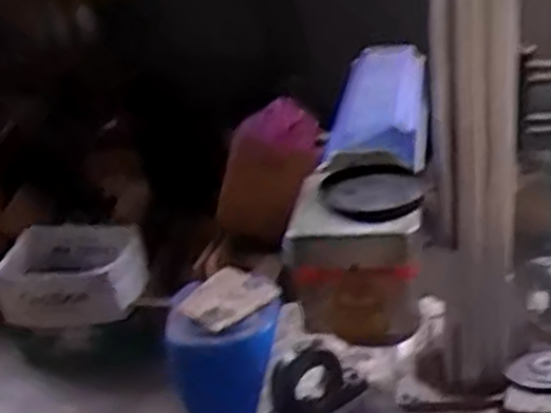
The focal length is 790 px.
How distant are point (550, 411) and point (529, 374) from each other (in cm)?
5.6

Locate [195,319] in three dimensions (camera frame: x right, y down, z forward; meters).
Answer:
(-0.159, 0.233, 1.649)

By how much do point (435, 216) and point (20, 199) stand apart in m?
2.016

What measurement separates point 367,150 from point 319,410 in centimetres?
31.7

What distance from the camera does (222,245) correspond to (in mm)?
2390

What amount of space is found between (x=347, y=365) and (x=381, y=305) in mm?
376

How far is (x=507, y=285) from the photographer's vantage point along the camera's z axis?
0.874 metres

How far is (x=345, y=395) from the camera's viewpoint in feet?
3.013

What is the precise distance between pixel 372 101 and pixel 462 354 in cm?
31.0

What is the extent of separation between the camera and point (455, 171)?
80.9 cm

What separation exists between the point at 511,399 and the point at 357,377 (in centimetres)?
18.9

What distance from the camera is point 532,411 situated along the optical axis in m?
0.829

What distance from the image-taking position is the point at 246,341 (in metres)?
1.597

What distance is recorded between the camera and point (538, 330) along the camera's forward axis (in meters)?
0.949

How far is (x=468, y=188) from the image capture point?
822 mm

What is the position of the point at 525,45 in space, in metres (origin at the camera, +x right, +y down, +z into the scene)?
(0.247, -0.159, 0.778)

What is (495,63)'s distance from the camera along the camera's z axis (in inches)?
29.71

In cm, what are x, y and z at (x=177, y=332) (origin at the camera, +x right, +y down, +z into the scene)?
(-19.3, 25.6, 163.2)
